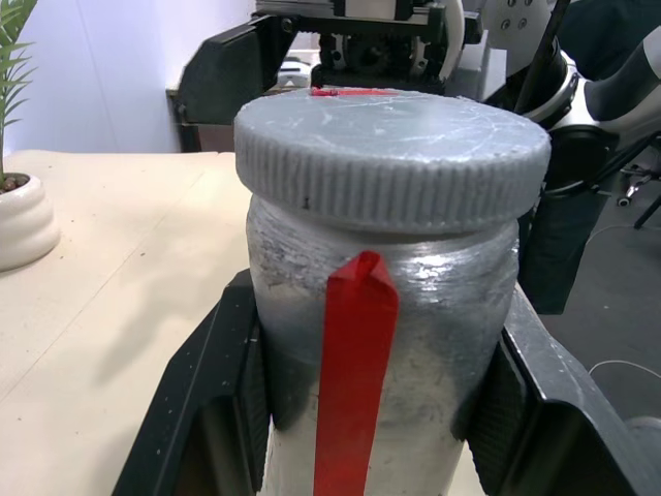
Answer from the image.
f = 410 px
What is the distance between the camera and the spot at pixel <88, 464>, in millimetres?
Looks like 230 mm.
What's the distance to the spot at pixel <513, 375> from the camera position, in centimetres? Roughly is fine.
It's about 6 cm away.
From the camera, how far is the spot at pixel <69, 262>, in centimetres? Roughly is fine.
That's 42 cm.
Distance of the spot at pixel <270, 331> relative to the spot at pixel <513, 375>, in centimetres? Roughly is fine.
Best guess: 4 cm.
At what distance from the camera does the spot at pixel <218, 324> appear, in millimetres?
68 mm.
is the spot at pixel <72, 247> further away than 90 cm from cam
nope
